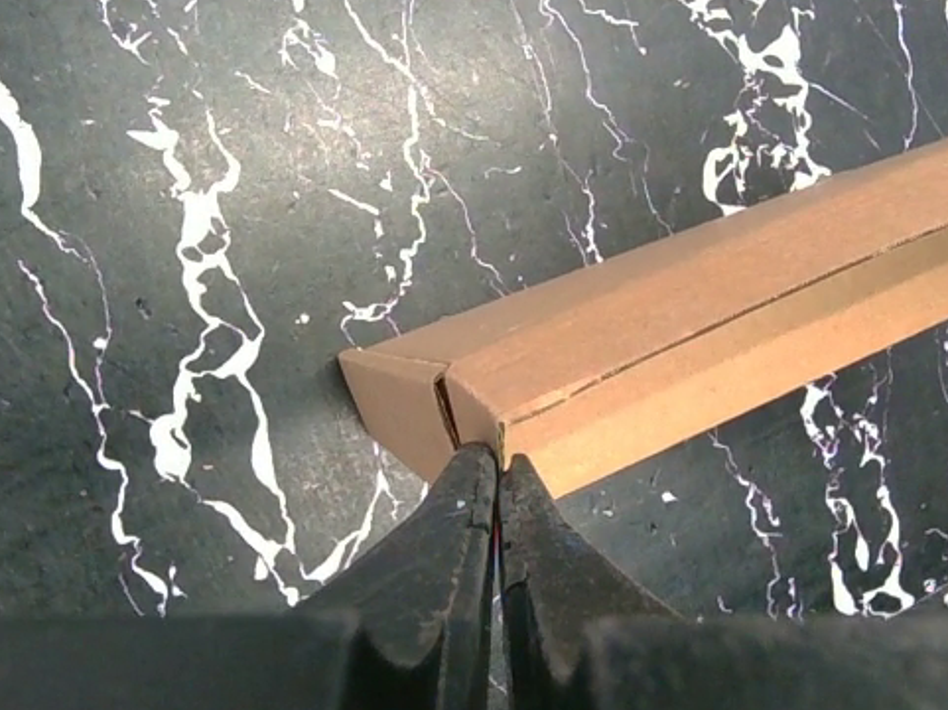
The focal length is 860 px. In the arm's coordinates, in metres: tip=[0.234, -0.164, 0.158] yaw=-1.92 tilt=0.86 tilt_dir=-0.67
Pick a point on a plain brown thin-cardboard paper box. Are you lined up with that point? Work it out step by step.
Plain brown thin-cardboard paper box: pixel (596, 367)
Spot straight below the gripper: (351, 381)
Offset right in the picture ≈ 0.015 m
Offset up in the picture ≈ 0.016 m
Picture right, in the arm's axes = (cos(yaw), sin(yaw)) = (cos(-1.92), sin(-1.92)) = (-0.342, -0.940)
Picture up, in the arm's axes = (-sin(yaw), cos(yaw)) = (0.940, -0.342)
Move = offset right × picture right + offset up × picture up = 0.015 × (-0.342, -0.940) + 0.016 × (0.940, -0.342) = (0.010, -0.020) m
Target = tip + move = (0.234, -0.164) + (0.010, -0.020) = (0.244, -0.184) m
Distance to move = √(0.010² + (-0.020)²) = 0.022 m
Lined up (within 0.02 m)? 0.022 ≥ 0.02, so no
